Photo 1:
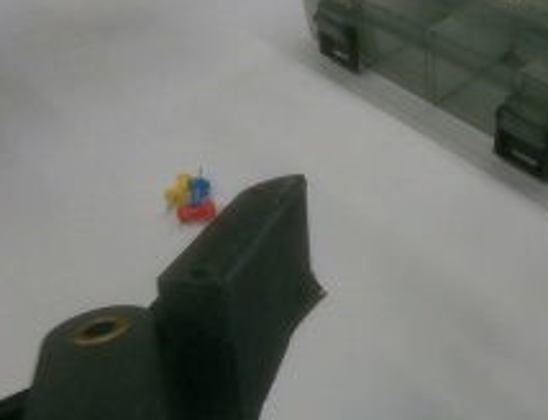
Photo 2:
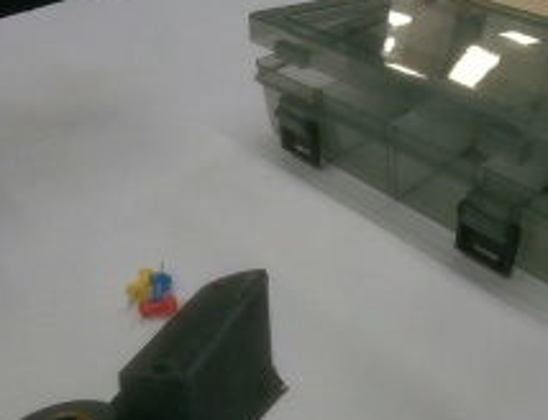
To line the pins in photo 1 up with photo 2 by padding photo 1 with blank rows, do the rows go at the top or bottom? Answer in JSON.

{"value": "top"}

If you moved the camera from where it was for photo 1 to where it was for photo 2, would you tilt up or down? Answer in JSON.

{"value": "up"}

